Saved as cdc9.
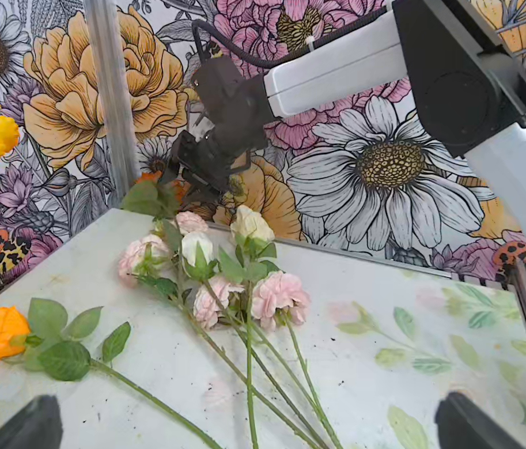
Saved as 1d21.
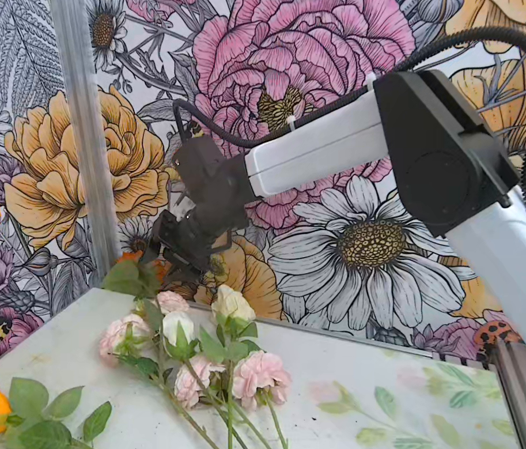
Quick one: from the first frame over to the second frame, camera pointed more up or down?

Up

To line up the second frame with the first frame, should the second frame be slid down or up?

Up

